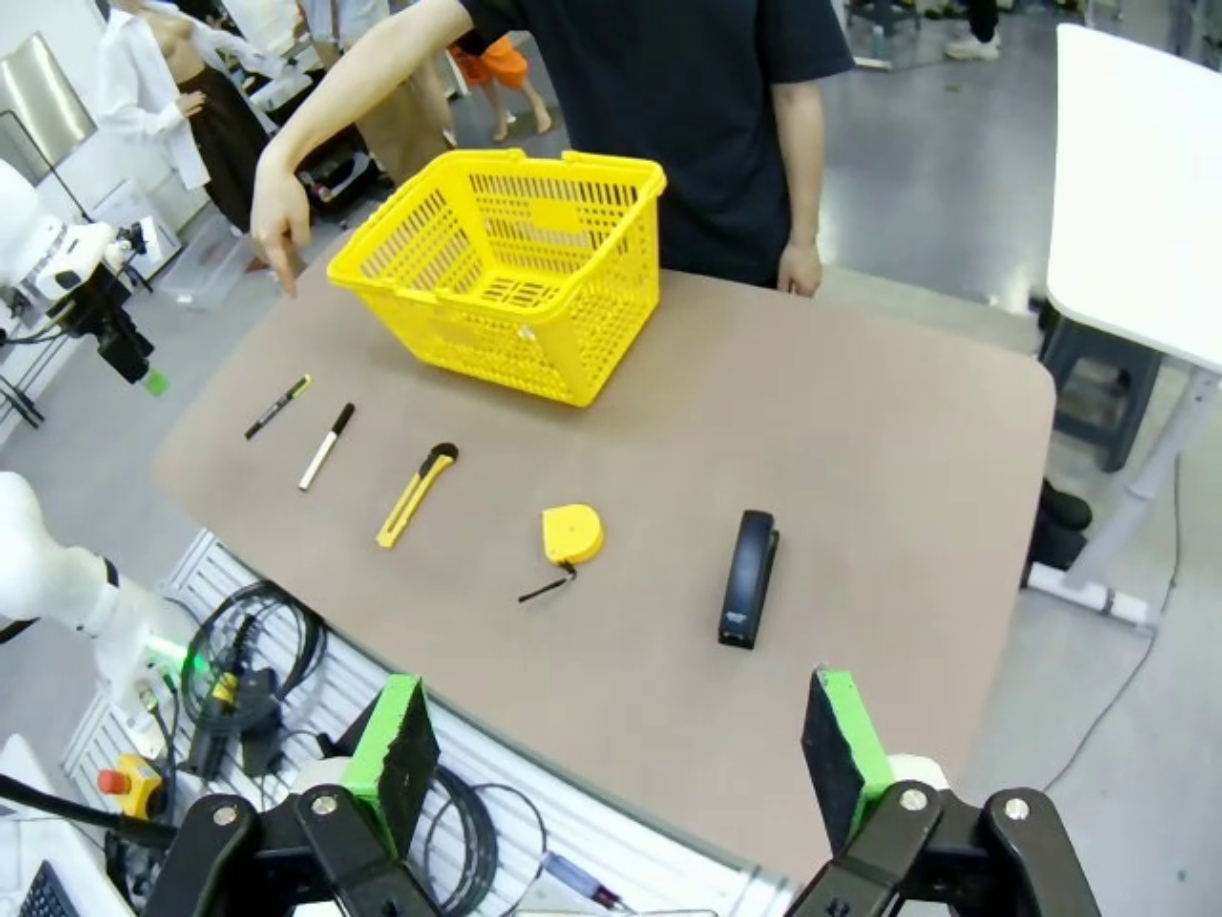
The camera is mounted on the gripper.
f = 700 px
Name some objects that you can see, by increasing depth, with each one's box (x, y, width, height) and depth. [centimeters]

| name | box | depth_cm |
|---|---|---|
| black stapler | [718, 510, 61, 140] | 58.8 |
| red emergency stop button | [95, 770, 37, 25] | 70.1 |
| white table | [1029, 25, 193, 604] | 74.4 |
| yellow utility knife | [376, 443, 82, 105] | 79.0 |
| yellow plastic basket | [328, 149, 338, 258] | 95.7 |
| black stool | [1039, 306, 124, 168] | 136.4 |

